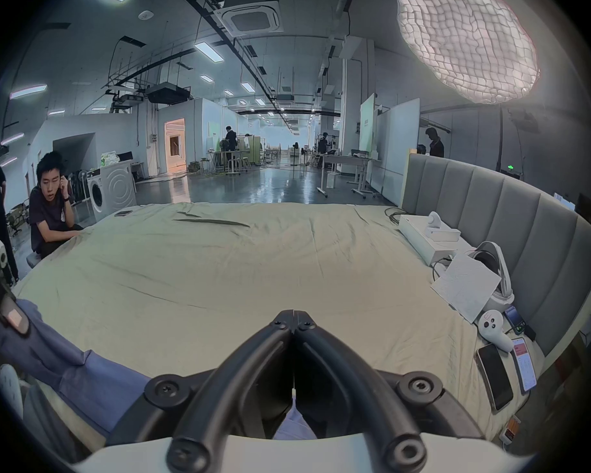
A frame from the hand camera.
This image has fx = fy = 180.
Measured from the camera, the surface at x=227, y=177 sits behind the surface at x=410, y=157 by 4.01 m.
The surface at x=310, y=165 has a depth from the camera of 6.25 m.
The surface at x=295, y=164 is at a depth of 6.13 m.
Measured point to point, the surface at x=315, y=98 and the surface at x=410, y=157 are 6.95 m apart.
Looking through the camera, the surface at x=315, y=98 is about 5.82 m away.
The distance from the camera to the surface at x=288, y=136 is 6.05 m.
